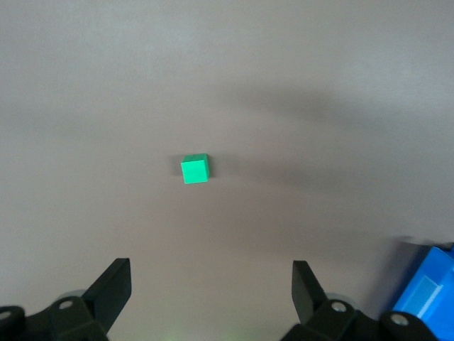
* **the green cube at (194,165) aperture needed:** 3.9 centimeters
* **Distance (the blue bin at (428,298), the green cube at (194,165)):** 43.6 centimeters
